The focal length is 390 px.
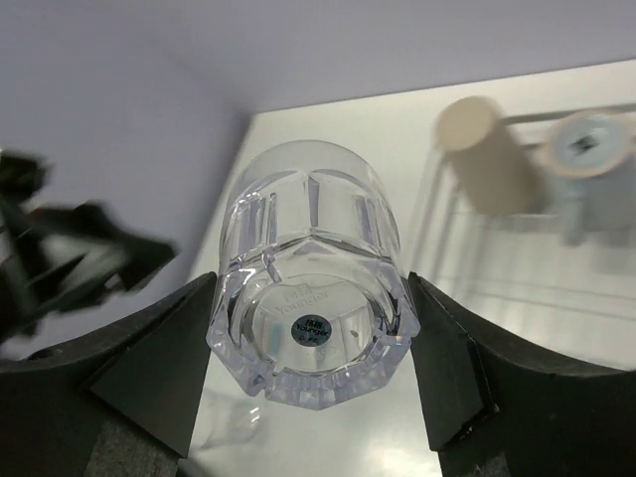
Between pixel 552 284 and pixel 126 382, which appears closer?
pixel 126 382

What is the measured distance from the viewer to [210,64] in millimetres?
796

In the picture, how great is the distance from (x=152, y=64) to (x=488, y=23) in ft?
2.124

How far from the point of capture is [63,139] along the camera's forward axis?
692mm

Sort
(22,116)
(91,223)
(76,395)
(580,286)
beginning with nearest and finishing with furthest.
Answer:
1. (76,395)
2. (91,223)
3. (580,286)
4. (22,116)

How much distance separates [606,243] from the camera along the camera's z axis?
1.344ft

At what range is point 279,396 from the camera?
0.131m

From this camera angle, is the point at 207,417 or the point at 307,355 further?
the point at 207,417

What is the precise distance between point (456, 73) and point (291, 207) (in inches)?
21.55

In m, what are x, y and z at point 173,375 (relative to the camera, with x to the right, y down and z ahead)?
(-0.042, 0.038, 0.106)

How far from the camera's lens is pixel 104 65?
2.392ft

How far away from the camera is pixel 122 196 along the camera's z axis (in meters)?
0.777

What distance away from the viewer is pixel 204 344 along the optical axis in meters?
0.131

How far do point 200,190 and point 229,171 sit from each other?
9.2cm

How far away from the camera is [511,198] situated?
1.367 ft

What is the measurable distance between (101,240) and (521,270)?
0.435 meters

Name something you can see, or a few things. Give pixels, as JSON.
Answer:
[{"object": "clear tumbler", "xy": [310, 288]}]

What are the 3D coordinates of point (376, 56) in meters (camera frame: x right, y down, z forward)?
(0.078, -0.282, 0.607)
